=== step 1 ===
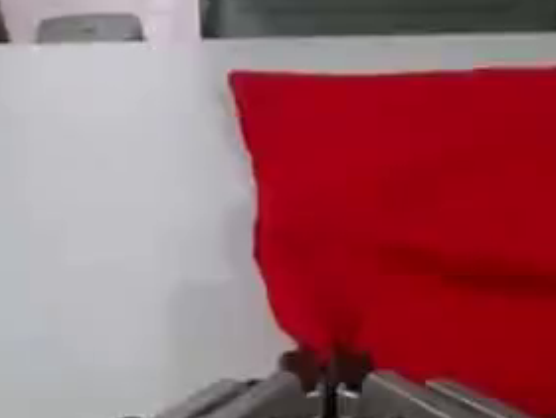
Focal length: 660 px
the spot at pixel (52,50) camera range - 0.541 metres
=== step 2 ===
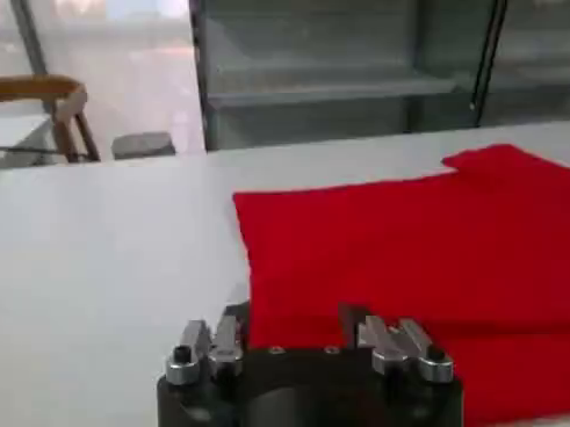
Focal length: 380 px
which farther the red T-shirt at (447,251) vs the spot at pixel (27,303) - the red T-shirt at (447,251)
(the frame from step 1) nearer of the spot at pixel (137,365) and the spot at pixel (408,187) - the spot at pixel (137,365)
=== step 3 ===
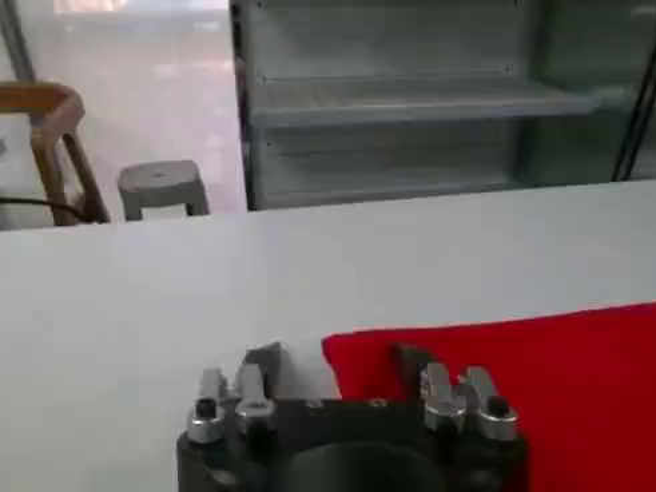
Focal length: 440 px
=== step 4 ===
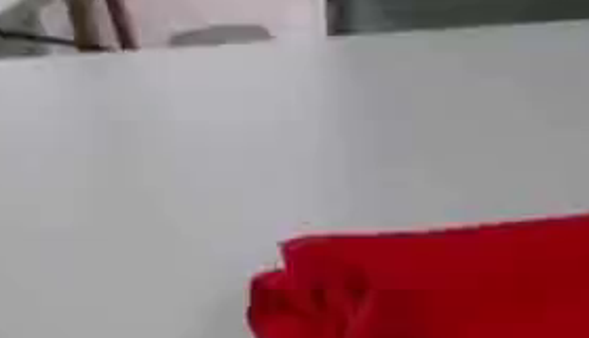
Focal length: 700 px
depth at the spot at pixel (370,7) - 1.598 metres
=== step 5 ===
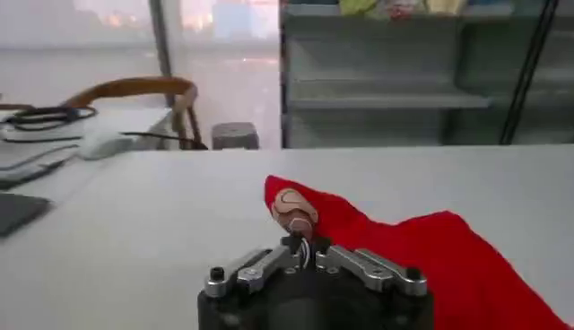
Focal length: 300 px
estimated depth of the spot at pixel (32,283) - 0.304 metres
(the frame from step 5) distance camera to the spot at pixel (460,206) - 0.425 metres
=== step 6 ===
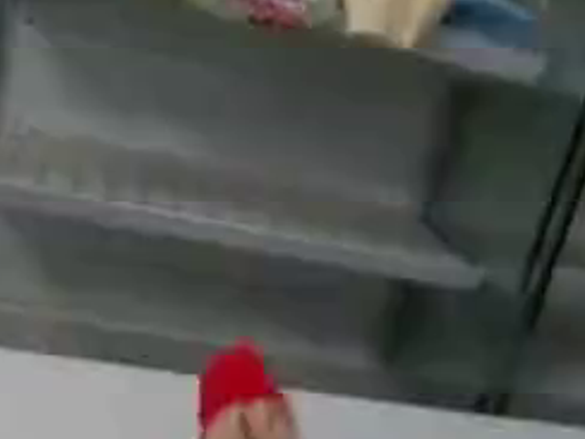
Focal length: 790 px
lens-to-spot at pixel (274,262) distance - 1.666 metres
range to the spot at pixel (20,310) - 1.587 metres
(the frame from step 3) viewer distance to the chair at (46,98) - 1.252 metres
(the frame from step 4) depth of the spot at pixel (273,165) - 0.385 metres
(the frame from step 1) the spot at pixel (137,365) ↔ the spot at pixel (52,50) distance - 0.373 metres
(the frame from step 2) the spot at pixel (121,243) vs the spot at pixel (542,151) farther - the spot at pixel (542,151)
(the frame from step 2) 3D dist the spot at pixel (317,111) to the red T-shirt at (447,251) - 1.395 metres
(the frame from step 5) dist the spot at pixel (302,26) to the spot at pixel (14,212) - 1.383 metres
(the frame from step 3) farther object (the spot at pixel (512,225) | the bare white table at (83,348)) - the spot at pixel (512,225)
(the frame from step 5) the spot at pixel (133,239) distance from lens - 0.365 metres
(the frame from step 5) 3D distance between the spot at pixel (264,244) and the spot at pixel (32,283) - 0.242 metres
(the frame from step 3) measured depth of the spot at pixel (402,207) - 0.396 metres
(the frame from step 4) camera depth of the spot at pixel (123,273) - 0.306 metres
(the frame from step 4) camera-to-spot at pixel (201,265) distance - 0.306 metres
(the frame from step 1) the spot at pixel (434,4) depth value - 1.597 metres
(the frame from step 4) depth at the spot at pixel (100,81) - 0.537 metres
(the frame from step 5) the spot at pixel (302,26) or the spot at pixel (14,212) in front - the spot at pixel (14,212)
